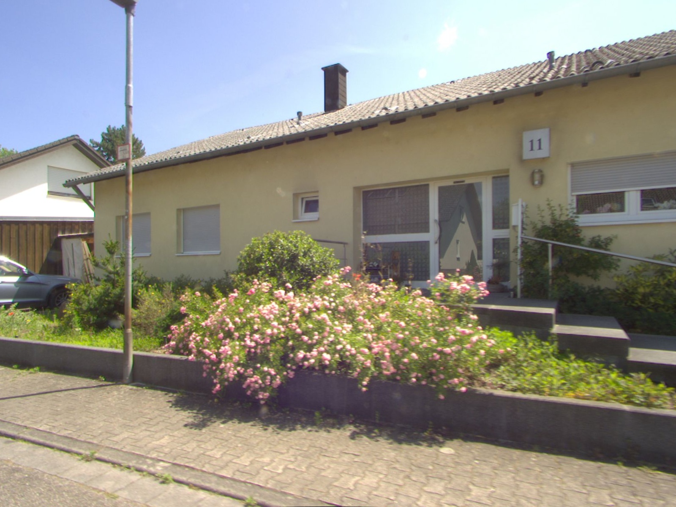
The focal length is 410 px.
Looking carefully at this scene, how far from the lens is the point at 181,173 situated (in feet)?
36.7

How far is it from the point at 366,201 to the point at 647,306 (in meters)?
5.08

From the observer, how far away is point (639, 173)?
20.9 ft

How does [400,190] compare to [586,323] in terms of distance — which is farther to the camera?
[400,190]

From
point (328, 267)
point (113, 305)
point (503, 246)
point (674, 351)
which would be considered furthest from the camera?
point (113, 305)

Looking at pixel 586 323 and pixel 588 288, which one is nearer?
pixel 586 323

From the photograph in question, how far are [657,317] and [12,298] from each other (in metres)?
14.0

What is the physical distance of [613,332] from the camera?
4.33m

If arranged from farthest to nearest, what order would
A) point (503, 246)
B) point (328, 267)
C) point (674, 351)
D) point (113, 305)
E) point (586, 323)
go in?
point (113, 305)
point (503, 246)
point (328, 267)
point (586, 323)
point (674, 351)

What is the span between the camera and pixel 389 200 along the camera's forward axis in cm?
865

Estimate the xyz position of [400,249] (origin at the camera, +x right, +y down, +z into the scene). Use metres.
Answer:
(1.26, -0.07, 8.49)

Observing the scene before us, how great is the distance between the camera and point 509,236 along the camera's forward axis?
24.2ft

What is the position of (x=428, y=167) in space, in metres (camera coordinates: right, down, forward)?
(1.66, -1.53, 7.78)

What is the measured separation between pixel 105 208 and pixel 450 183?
1070 centimetres

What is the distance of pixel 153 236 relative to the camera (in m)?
11.7

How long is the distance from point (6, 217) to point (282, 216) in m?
10.7

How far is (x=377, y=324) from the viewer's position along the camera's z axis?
5.08 meters

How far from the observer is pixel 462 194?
25.6 feet

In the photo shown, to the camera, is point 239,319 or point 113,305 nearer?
point 239,319

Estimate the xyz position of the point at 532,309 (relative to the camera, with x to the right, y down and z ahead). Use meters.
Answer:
(2.22, 0.62, 4.79)

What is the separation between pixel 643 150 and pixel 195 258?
9534 mm

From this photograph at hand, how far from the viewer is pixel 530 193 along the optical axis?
6927mm

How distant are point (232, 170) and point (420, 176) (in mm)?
4830
